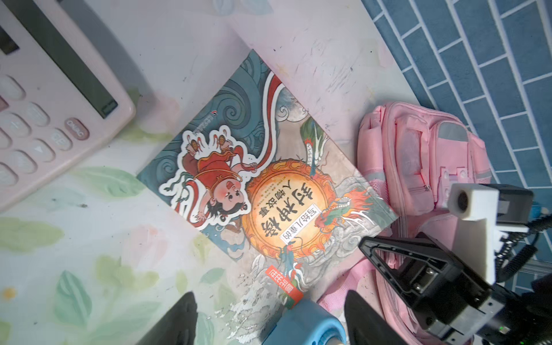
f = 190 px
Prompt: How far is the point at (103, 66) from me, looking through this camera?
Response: The camera is 6.0 in from the point at (103, 66).

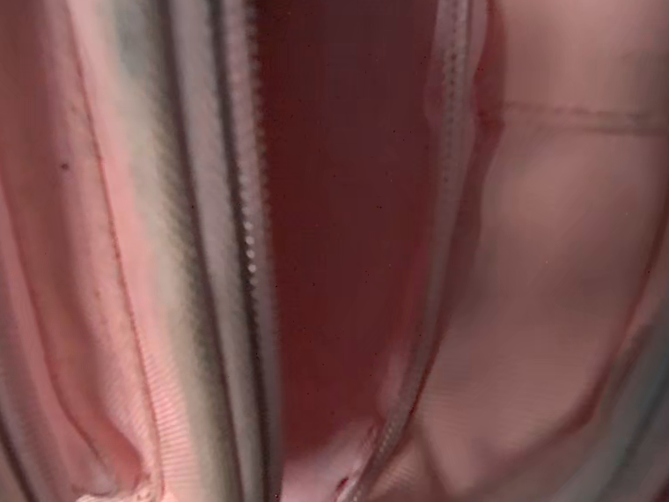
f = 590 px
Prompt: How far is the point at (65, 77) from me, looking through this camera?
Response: The camera is 3.5 in from the point at (65, 77).

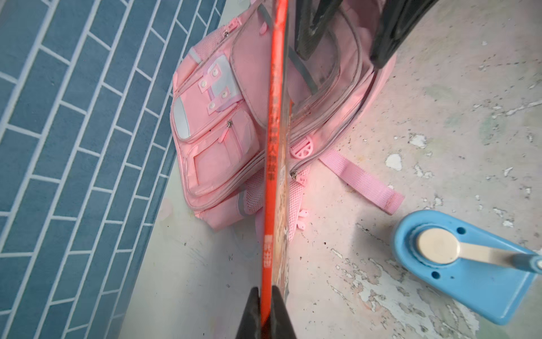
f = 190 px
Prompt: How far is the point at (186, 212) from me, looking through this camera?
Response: The camera is 16.6 in from the point at (186, 212).

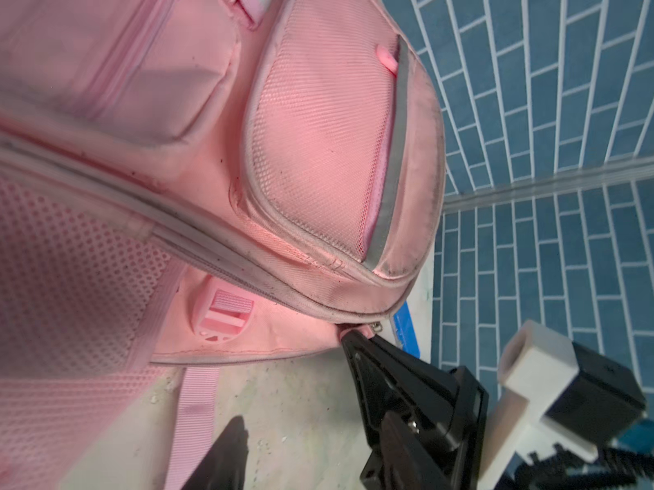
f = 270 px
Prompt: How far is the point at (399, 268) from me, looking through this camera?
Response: The camera is 8.0 in from the point at (399, 268).

